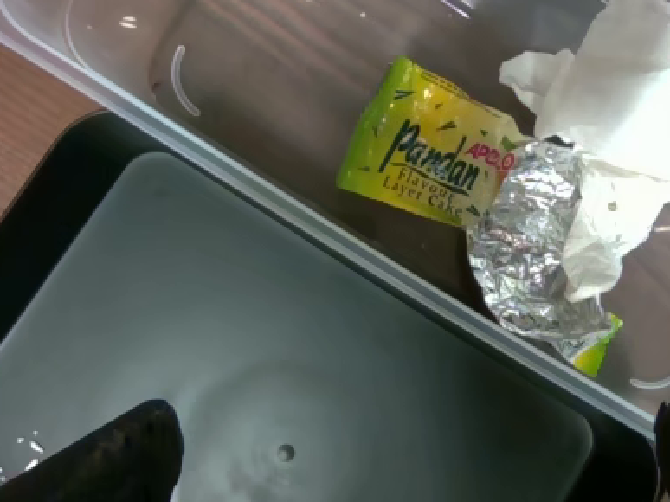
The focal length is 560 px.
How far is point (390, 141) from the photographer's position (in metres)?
0.219

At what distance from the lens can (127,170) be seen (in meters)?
0.249

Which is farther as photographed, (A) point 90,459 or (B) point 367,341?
(B) point 367,341

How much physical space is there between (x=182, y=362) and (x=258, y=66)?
0.431ft

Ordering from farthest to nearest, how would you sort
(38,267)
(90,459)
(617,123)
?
(38,267) → (617,123) → (90,459)

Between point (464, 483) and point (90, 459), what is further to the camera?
point (464, 483)

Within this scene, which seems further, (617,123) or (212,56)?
(212,56)

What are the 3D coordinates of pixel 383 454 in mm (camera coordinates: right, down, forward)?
(22, 90, 253)

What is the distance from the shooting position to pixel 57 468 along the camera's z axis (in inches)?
2.95

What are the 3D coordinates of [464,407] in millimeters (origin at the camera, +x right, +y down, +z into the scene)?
(59, 71, 252)

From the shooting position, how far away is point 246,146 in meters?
0.251

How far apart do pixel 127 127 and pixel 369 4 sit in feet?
0.381

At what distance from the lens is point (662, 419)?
90 millimetres

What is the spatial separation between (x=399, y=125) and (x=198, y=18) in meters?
0.104

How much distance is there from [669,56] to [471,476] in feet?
0.634

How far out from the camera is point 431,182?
0.228 metres

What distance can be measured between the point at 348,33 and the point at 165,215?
113 millimetres

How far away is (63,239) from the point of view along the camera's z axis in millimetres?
244

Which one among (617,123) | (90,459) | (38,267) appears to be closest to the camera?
(90,459)

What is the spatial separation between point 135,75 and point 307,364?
0.468 ft

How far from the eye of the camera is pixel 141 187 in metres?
0.250

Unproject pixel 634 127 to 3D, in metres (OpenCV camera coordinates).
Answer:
(0.113, -0.047, 0.196)

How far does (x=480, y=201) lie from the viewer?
0.233m
